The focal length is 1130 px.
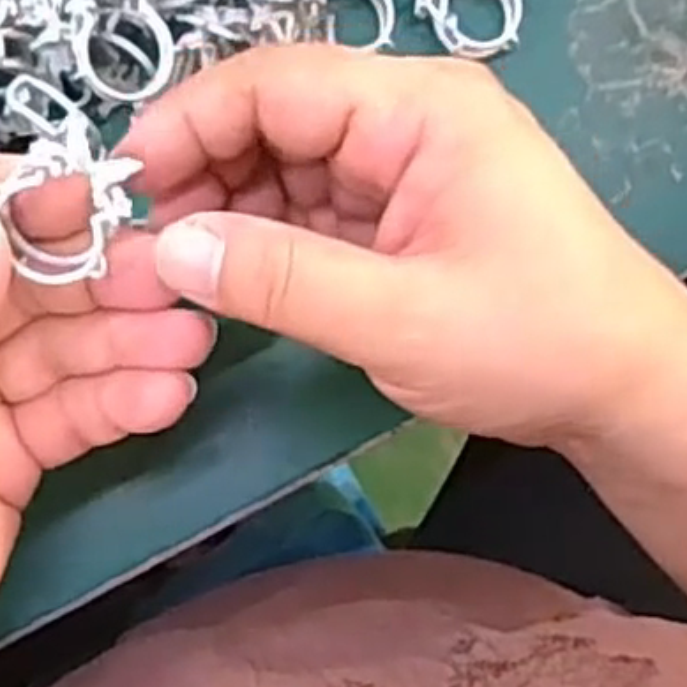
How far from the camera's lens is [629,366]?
0.230 meters

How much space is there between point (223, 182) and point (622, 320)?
0.095 m

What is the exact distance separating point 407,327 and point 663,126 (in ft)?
0.511

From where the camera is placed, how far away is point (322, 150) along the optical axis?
23.7 cm

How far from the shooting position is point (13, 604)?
0.302m

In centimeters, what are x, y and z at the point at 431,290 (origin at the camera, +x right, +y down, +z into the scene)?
(1.7, -1.0, 22.0)

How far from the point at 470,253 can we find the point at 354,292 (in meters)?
0.024

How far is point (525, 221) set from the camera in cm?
22.4

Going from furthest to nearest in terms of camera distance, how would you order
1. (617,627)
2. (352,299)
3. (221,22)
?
(221,22) → (617,627) → (352,299)

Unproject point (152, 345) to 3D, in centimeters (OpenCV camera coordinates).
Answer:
(-4.1, 0.0, 24.4)

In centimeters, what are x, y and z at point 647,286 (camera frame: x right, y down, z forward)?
(6.1, -1.1, 23.3)

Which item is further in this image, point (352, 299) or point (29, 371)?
point (29, 371)

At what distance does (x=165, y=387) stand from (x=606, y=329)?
9.2cm

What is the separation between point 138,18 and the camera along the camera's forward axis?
299 mm

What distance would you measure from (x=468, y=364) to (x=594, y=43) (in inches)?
6.17

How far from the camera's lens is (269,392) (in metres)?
0.321

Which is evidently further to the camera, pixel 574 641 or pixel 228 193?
pixel 228 193

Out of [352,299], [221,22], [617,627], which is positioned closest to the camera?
[352,299]

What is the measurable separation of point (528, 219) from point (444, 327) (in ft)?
0.087

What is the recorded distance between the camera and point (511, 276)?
0.221m

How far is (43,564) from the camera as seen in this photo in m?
0.307

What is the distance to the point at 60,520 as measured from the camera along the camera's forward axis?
1.017 ft
